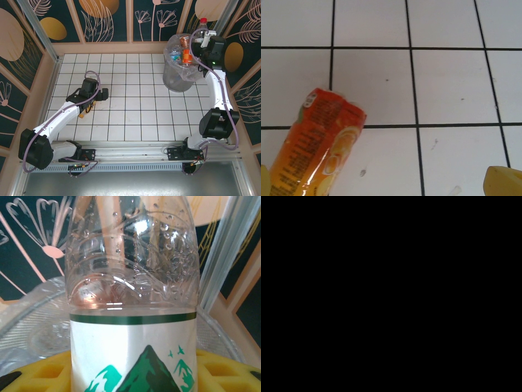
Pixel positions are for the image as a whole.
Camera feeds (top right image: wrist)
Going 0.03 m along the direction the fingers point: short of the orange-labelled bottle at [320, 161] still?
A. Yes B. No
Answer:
A
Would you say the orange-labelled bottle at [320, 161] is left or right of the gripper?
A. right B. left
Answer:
B
